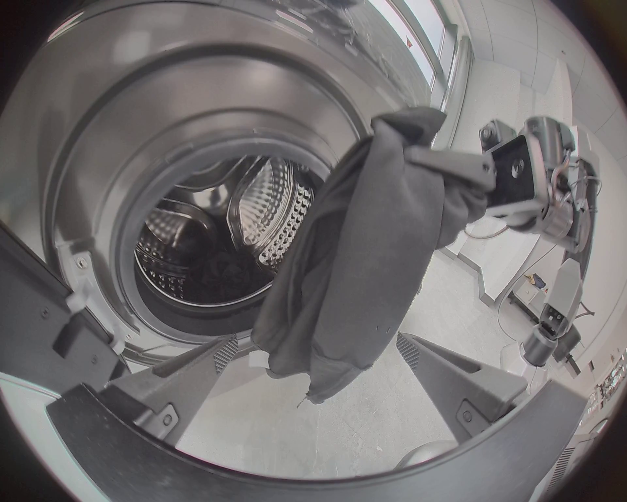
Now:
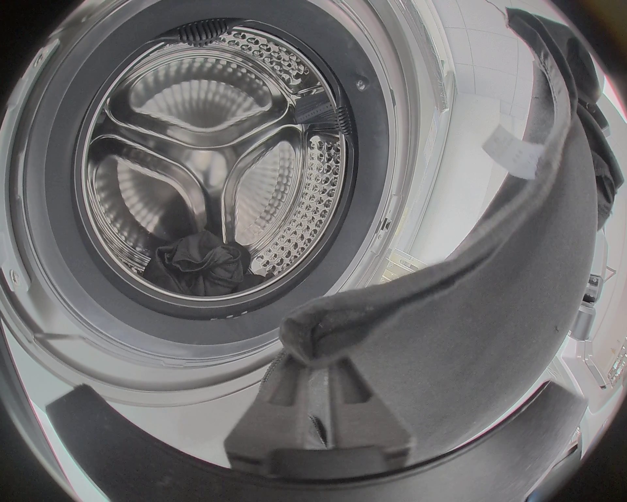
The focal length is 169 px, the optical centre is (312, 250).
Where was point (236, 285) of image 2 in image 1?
[245, 287]
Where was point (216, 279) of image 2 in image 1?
[232, 285]
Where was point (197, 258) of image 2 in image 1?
[217, 275]
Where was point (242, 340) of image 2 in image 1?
[248, 328]
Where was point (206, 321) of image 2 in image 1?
[228, 318]
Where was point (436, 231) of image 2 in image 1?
hidden
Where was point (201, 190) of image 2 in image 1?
[210, 215]
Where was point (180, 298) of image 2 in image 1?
[208, 307]
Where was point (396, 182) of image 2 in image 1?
hidden
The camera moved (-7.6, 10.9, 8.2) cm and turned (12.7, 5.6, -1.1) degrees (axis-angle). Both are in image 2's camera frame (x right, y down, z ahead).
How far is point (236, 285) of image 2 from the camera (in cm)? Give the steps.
Same point in image 1: (245, 287)
Lens distortion: small
Without the rotation = (245, 287) rotated by (-12.7, -5.6, 1.1) degrees = (217, 330)
Shift in y = 330 − 285 = 45 px
Pixels from centre = 330 − 250 = 80 px
Depth = (focal length × move down − pixels from centre × move ahead) / shift = (169 × 10.9 − 80 × 8.2) / 45 = (1842.1 − 656) / 45 = 1186.1 / 45 = 26.4 cm
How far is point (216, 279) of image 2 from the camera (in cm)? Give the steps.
Same point in image 1: (232, 285)
Lens distortion: too large to triangulate
Depth ≈ 24.3 cm
